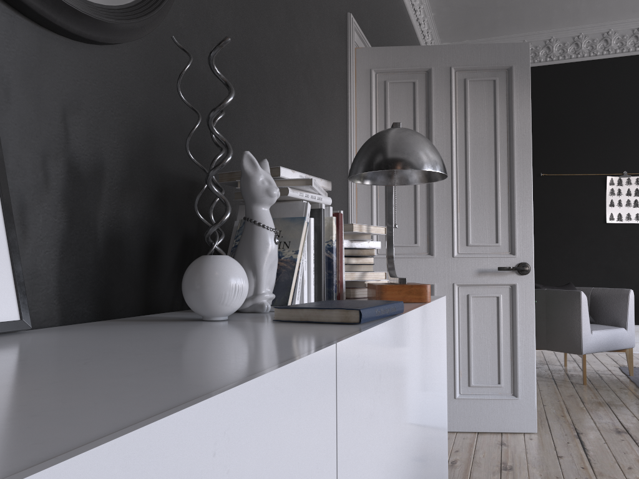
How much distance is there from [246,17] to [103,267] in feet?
3.87

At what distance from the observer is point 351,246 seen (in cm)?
206

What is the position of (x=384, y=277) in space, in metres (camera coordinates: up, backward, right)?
(-0.10, -2.09, 0.24)

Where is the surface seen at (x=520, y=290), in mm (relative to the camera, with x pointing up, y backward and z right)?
(-244, -3343, 1216)

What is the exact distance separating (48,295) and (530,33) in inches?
280

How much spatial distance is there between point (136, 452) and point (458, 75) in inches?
136

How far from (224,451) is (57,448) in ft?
0.55

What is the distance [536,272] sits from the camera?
22.4 ft

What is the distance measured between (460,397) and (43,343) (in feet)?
9.65

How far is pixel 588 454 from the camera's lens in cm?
294

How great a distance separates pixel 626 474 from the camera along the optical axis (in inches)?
104

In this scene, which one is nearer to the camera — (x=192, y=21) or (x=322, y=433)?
(x=322, y=433)

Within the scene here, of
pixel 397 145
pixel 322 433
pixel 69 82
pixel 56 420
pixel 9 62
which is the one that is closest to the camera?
pixel 56 420

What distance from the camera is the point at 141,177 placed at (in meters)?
1.42

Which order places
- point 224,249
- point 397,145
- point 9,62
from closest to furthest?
point 9,62
point 397,145
point 224,249

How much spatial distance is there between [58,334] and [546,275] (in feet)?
22.0

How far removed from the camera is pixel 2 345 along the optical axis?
2.52 ft

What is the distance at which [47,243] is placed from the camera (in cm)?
112

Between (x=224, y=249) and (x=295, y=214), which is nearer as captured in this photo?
(x=295, y=214)

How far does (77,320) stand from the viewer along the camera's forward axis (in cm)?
120

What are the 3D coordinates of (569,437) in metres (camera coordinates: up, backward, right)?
(-1.10, -3.24, 1.47)

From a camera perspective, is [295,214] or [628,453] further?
[628,453]

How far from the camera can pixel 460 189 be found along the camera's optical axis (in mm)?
3408
